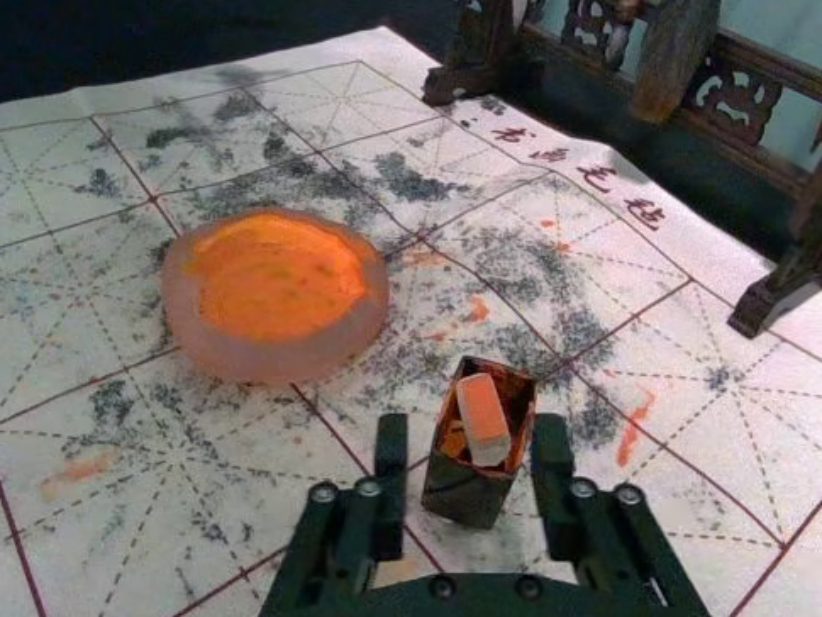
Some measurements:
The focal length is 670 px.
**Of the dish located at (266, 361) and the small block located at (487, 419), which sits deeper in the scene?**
the dish

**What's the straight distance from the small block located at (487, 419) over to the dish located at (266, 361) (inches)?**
3.9 in

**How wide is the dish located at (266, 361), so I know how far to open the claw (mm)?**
92 mm

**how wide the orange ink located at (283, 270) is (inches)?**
2.7 in

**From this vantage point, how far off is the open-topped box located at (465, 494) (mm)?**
205 mm

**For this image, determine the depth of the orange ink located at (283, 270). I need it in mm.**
292 mm

